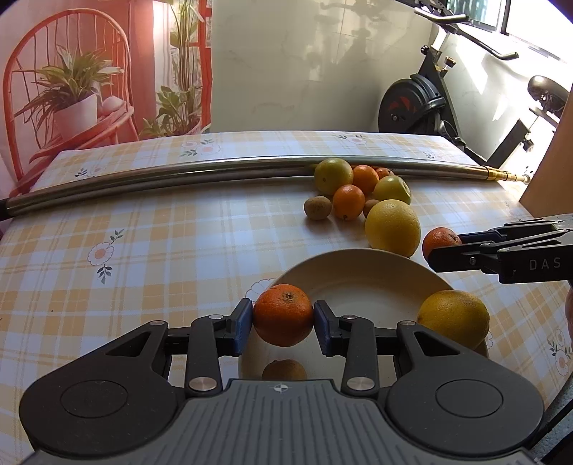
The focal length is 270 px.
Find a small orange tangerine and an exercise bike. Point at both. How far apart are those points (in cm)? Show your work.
Small orange tangerine: at (283, 314), depth ≈ 13.6 cm
Exercise bike: at (423, 104), depth ≈ 101.2 cm
Offset in the image plane ≈ 95.5 cm
Depth offset = 101.2 - 13.6 = 87.6 cm
Distance = √(offset in the image plane² + depth offset²) = √(95.5² + 87.6²) = 129.6 cm
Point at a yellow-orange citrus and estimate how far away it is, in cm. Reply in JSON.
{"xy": [453, 318], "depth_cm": 15.8}
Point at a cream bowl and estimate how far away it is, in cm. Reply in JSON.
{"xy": [358, 283], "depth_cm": 22.6}
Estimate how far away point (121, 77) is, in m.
0.551
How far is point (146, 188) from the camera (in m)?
0.295
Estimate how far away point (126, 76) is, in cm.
56.7
